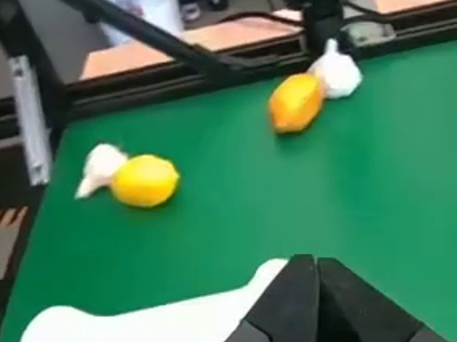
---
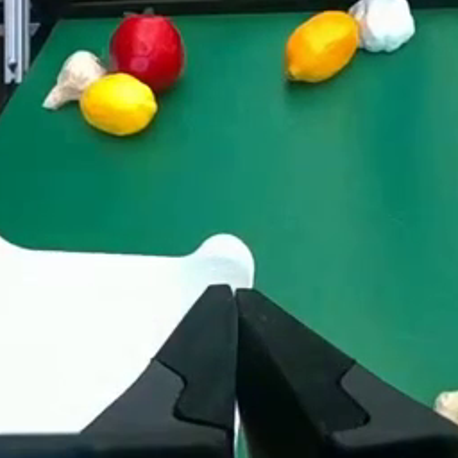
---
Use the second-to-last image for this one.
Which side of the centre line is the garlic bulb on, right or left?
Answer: Right.
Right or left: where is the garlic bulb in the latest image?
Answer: Left.
